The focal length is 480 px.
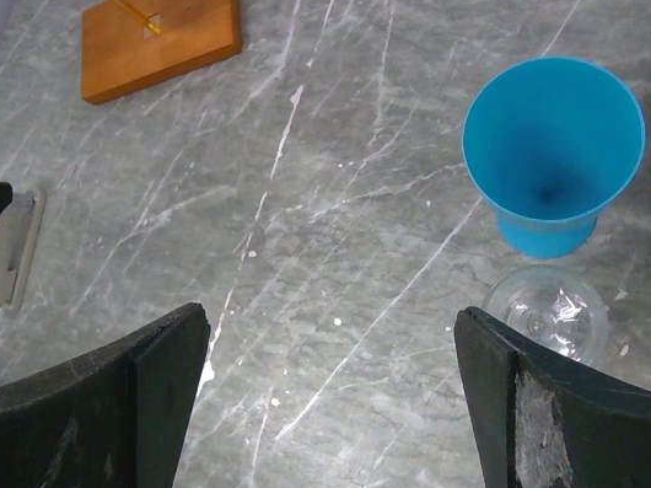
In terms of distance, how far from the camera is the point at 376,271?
42.4cm

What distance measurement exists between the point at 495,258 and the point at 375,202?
0.117 meters

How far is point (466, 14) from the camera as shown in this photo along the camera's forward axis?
0.433 meters

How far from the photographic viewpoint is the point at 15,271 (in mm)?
595

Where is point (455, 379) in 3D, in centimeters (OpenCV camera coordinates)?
(10.5, 10.9, 38.2)

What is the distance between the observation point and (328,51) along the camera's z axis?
1.588 ft

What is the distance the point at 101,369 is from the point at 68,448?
0.019 metres

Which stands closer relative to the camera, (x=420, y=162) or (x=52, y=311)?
(x=420, y=162)

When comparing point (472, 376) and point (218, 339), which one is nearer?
point (472, 376)

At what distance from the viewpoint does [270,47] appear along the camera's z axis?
513 mm

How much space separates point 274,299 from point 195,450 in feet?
0.544

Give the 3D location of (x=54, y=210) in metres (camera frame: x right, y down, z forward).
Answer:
(-0.329, -0.040, 0.602)

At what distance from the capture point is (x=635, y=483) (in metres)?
0.058

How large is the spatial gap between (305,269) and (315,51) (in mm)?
222

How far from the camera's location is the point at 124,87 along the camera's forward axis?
1.877ft

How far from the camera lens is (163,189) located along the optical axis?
0.538 m

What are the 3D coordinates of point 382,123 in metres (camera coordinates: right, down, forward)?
(0.053, -0.111, 0.447)

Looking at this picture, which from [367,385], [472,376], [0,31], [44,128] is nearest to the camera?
[472,376]

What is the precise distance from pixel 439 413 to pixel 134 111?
1.546ft

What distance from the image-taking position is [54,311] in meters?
0.573

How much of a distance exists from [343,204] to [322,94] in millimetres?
116

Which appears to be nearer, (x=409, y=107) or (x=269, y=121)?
(x=409, y=107)

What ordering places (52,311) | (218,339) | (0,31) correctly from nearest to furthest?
1. (218,339)
2. (52,311)
3. (0,31)
